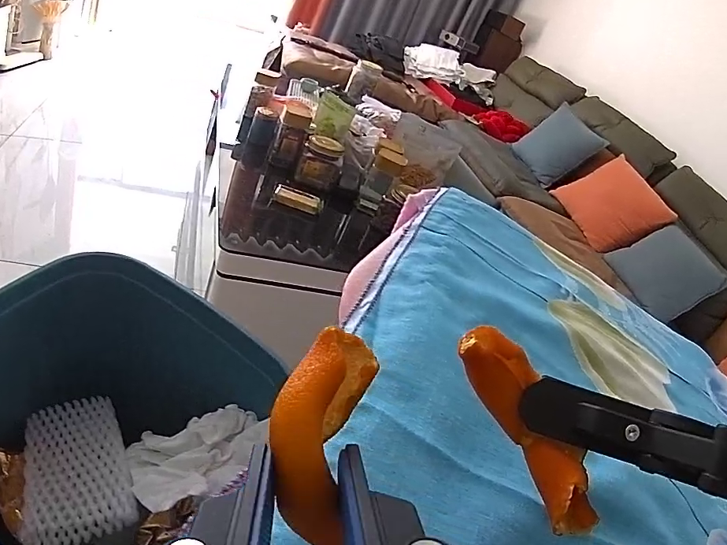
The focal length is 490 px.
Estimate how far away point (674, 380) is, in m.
0.360
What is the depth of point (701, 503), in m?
0.248
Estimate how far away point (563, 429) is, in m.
0.137
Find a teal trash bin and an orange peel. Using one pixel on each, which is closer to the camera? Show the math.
Teal trash bin: pixel (95, 324), depth ≈ 30.1 cm
Orange peel: pixel (328, 384), depth ≈ 12.0 cm
Depths: 12.0 < 30.1
Answer: orange peel
